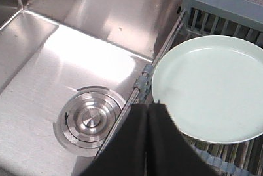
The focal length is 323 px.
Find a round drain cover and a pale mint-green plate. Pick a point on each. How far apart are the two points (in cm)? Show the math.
Round drain cover: pixel (90, 118), depth: about 58.5 cm
Pale mint-green plate: pixel (220, 87), depth: about 46.0 cm
Gap in the image plane: about 21.8 cm
Depth gap = 58.5 - 46.0 = 12.5 cm
Distance = sqrt(gap in the image plane^2 + depth gap^2) = sqrt(21.8^2 + 12.5^2) = 25.1 cm
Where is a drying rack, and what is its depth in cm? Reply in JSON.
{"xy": [247, 16], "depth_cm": 48.6}
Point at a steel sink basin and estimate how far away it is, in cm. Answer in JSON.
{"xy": [37, 70], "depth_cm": 64.2}
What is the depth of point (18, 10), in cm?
72.6
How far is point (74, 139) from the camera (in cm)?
56.1
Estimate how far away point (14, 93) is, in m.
0.606
